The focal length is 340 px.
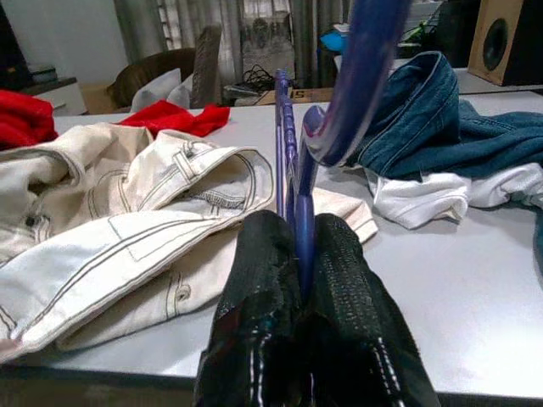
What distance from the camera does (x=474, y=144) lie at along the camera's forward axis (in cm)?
36.3

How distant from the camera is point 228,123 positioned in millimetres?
731

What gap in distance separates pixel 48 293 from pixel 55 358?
0.042 meters

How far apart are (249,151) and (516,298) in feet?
0.887

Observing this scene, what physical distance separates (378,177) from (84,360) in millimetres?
316

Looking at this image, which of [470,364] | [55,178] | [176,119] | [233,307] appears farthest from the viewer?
[176,119]

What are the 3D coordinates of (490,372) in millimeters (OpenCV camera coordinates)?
(133, 104, 208)

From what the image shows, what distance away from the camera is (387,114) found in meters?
0.410

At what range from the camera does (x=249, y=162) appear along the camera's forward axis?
38.4 centimetres

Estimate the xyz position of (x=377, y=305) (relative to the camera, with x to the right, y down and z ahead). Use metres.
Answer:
(0.019, 0.019, 0.061)

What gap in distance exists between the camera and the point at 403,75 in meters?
0.399

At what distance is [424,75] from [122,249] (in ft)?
1.180

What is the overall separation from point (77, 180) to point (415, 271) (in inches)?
12.89

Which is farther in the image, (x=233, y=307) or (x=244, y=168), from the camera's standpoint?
(x=244, y=168)

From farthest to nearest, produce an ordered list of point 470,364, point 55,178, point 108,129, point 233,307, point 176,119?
point 176,119 → point 108,129 → point 55,178 → point 470,364 → point 233,307

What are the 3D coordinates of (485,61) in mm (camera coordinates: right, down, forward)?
(556, -359, 885)

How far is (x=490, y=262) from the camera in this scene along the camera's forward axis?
11.39 inches

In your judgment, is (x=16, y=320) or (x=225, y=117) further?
(x=225, y=117)

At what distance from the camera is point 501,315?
0.797ft

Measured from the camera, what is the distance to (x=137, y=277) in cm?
24.2

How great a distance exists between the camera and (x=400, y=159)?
0.372 m

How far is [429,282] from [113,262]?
0.793 ft

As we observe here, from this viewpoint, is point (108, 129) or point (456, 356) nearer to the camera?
point (456, 356)
